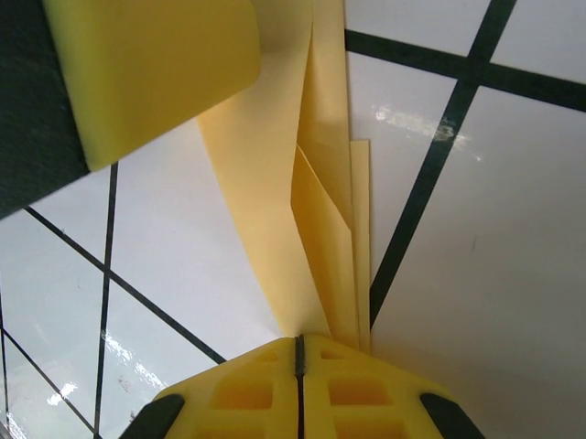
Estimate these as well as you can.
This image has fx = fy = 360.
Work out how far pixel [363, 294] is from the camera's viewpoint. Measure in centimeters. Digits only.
8.5

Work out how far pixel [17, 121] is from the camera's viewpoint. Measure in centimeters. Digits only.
4.2

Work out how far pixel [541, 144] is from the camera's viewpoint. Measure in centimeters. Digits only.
6.2

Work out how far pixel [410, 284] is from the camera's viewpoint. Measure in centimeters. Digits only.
8.0

